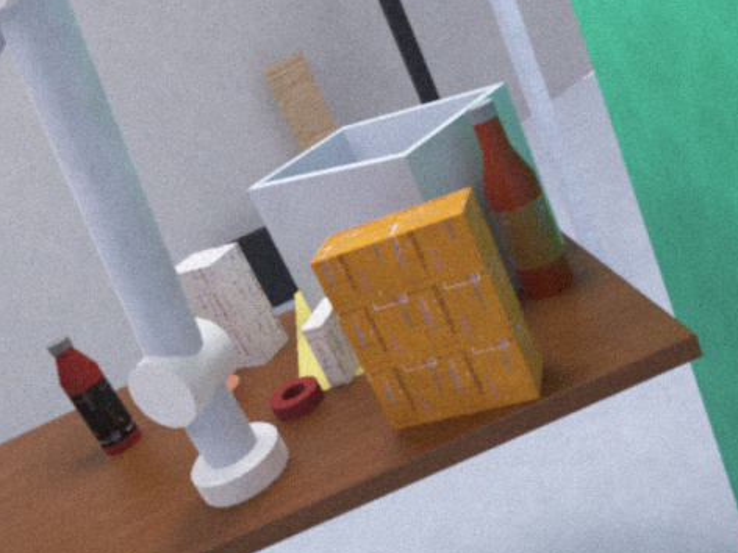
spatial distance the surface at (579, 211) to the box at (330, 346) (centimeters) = 171.0
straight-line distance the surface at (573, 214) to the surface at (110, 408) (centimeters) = 180.8
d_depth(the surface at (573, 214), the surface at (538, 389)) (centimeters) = 174.8
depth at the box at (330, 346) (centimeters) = 89.4
